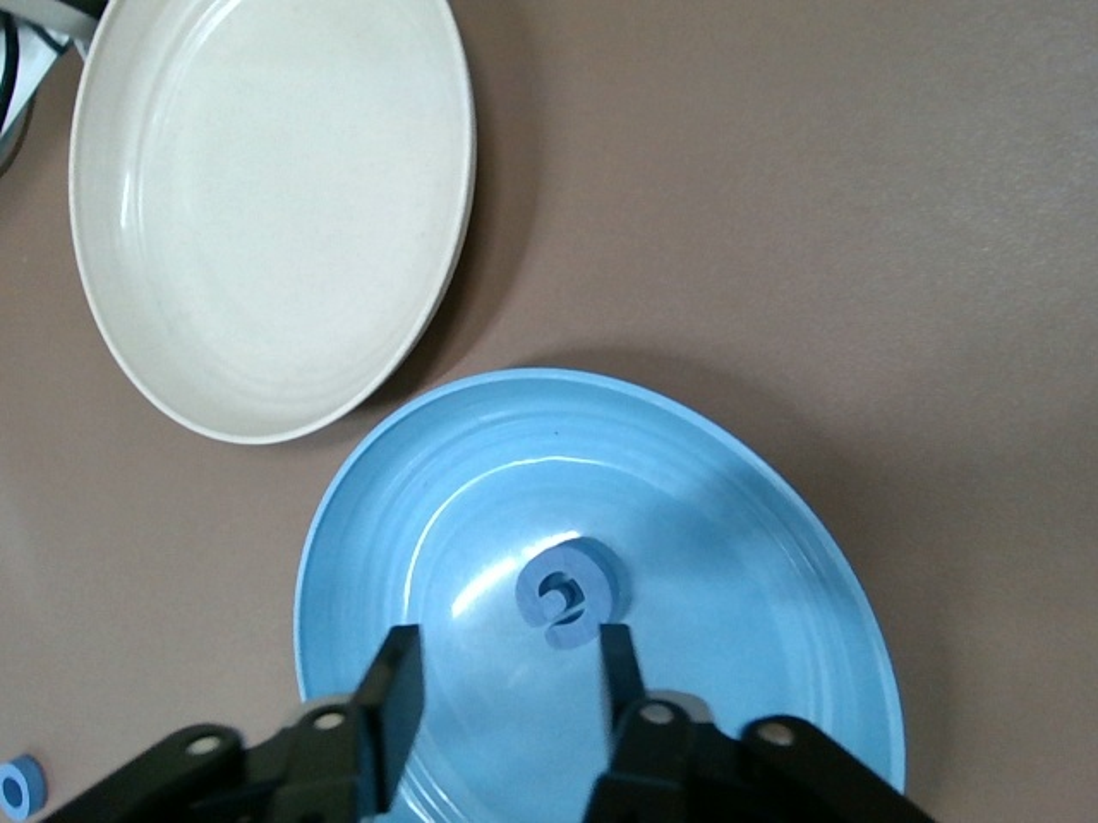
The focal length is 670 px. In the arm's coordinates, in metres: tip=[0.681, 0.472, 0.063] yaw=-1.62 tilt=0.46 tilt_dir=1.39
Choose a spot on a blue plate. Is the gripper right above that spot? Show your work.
Blue plate: at (505, 467)
Where the gripper would land: (586, 595)
Error right in the picture ≈ -0.031 m
Error up in the picture ≈ 0.039 m
Picture right, in the arm's axes = (cos(yaw), sin(yaw)) = (cos(-1.62), sin(-1.62)) = (-0.049, -0.999)
Picture up, in the arm's axes = (-sin(yaw), cos(yaw)) = (0.999, -0.049)
Move = error right × picture right + error up × picture up = -0.031 × (-0.049, -0.999) + 0.039 × (0.999, -0.049) = (0.040, 0.029) m
New position = tip + move = (0.681, 0.472) + (0.040, 0.029) = (0.721, 0.501) m
Length of the move = √(0.040² + 0.029²) = 0.049 m
Lined up (within 0.02 m)? 0.049 ≥ 0.02, so no
